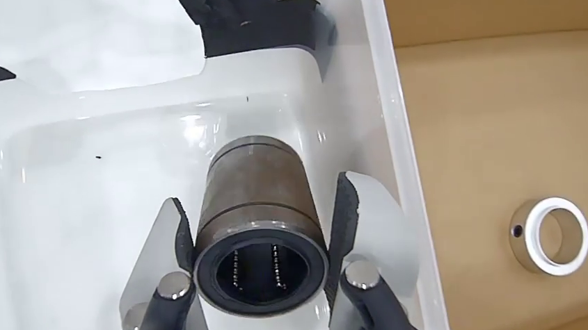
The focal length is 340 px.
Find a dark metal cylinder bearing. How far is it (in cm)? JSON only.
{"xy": [254, 211], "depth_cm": 10.9}
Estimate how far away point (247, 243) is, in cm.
10.8
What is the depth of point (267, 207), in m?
0.111
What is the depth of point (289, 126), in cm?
20.1
